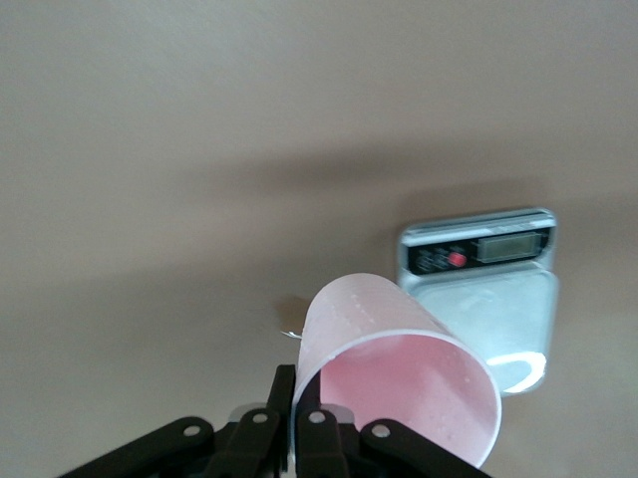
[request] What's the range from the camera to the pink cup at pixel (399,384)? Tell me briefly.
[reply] The depth is 8.1 inches.
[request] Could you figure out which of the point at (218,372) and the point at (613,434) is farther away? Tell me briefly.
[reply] The point at (613,434) is more distant.
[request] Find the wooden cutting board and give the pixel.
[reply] This image doesn't seem to have a wooden cutting board in it.
